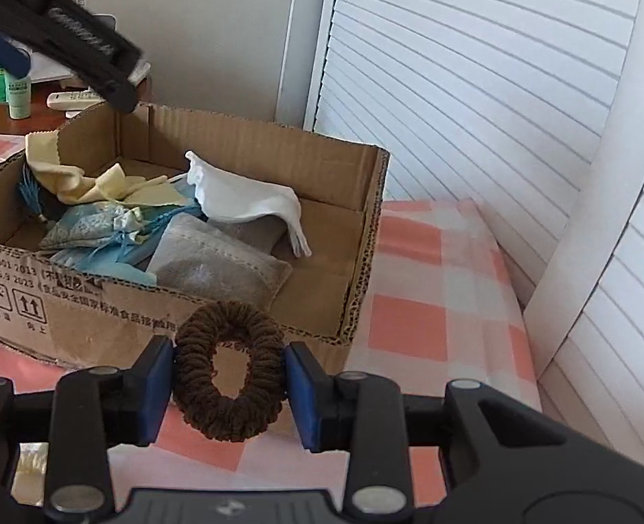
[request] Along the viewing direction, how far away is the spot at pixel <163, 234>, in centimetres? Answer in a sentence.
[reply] Measured from the camera, the spot at pixel <163, 234> is 31.9cm away.
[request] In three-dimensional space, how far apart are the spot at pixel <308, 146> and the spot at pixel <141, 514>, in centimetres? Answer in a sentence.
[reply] The actual distance between the spot at pixel <308, 146> and the spot at pixel <141, 514> is close to 40.0cm.
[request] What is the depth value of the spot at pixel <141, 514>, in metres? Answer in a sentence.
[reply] Along the camera's viewing axis, the spot at pixel <141, 514> is 0.053m out.
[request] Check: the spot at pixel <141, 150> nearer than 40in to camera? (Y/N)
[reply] Y
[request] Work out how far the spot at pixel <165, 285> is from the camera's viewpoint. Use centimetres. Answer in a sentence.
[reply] The distance between the lens and the spot at pixel <165, 285> is 29.2cm.
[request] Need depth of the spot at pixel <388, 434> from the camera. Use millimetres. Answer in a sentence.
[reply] From the viewpoint of this photo, the spot at pixel <388, 434> is 77mm away.
